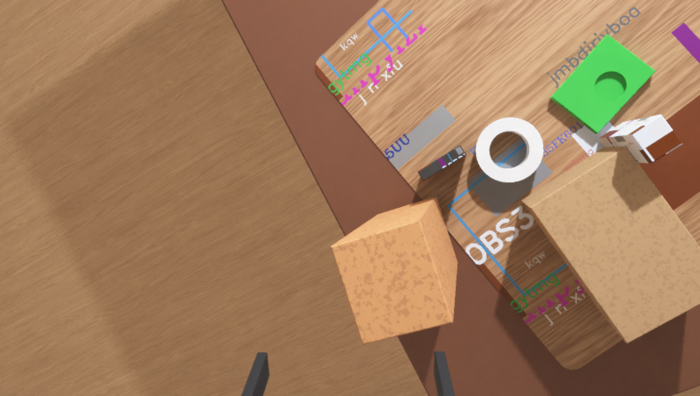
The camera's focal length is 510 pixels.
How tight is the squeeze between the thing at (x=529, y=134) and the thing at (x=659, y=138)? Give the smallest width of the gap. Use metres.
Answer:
~0.046 m
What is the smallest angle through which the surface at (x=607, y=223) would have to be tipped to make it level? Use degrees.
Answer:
~0 deg
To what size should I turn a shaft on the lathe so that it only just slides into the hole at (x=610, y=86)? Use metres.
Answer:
~0.024 m
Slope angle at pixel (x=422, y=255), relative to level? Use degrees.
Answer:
~0 deg
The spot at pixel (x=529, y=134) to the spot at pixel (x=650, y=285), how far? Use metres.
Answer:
~0.143 m
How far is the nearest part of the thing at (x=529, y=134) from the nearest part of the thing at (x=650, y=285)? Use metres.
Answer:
~0.016 m
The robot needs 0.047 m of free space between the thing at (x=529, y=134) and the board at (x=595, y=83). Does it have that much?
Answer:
no
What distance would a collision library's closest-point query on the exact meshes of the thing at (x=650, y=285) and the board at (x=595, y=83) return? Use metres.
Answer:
~0.013 m
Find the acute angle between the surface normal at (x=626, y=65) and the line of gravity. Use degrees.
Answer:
~0 deg
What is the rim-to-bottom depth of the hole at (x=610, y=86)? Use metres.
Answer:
~0.004 m
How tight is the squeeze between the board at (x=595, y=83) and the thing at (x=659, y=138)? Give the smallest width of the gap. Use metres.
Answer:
~0.004 m
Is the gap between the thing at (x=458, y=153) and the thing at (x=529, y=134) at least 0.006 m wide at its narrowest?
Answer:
yes
